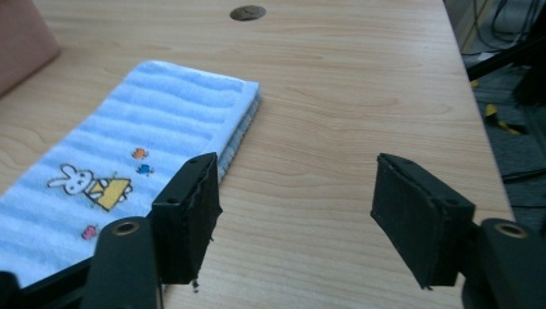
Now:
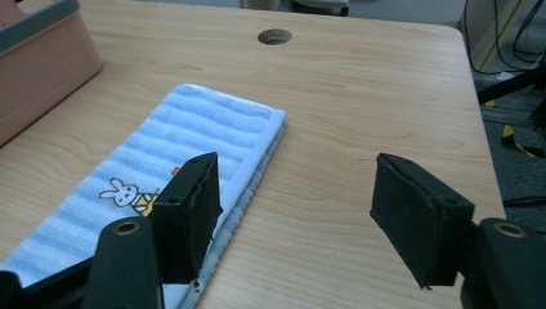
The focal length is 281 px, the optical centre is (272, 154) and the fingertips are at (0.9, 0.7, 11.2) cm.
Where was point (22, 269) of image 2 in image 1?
out of view
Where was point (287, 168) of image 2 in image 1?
[263, 143]
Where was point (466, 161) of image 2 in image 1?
[456, 125]
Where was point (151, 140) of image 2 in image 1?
[109, 122]
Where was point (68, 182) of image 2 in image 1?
[15, 173]
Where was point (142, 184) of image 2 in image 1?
[97, 169]
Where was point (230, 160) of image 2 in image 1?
[198, 137]
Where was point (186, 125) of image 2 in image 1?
[149, 104]
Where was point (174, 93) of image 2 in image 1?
[136, 71]
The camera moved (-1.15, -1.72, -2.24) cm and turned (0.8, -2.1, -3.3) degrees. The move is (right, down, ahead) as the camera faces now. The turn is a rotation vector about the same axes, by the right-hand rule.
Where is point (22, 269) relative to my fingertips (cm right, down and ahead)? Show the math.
Match in image 1: out of view, so can't triangulate
Depth by eye ≈ 18.0 cm
Right of the camera ≈ -16.2 cm
Down from the camera ≈ 7.5 cm
Offset = (right, down, depth) − fingertips = (-16.2, 7.5, 18.0) − (0.9, 0.7, 11.2) = (-17.1, 6.8, 6.8) cm
If I closed now, would that point be between the fingertips? no
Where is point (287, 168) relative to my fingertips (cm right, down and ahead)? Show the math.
Match in image 1: (263, 143)
Lens distortion: small
With the camera's turn undone = (263, 143) rotated by (-0.8, 2.1, 3.3) degrees = (274, 147)
Disparity in y = 147 − 168 = -21 px
Pixels from centre = 147 − 154 = -7 px
Depth = (focal length × move down − pixels from centre × move ahead) ÷ disparity = (281 × (-1.72) − (-7) × (-2.24)) ÷ (-21) = (-483.32 − 15.68) ÷ (-21) = -499 ÷ (-21) = 23.8 cm
Right of the camera = (x − centre x) × depth ÷ focal length = (287 − 272) × 23.8 ÷ 281 = 1.3 cm
Down from the camera = (y − centre y) × depth ÷ focal length = (168 − 154) × 23.8 ÷ 281 = 1.2 cm
Offset = (right, down, depth) − fingertips = (1.3, 1.2, 23.8) − (0.9, 0.7, 11.2) = (0.4, 0.5, 12.6) cm
If I closed now, would that point be between the fingertips? no
